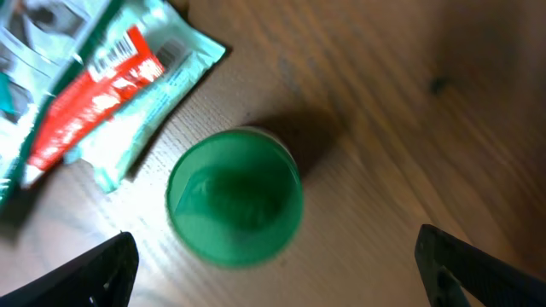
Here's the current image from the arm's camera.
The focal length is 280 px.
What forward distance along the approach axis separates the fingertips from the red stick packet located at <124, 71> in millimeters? 98 millimetres
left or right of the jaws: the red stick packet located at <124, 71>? Left
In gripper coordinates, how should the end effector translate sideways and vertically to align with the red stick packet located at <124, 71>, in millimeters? Left: 88 millimetres, then up: 47 millimetres
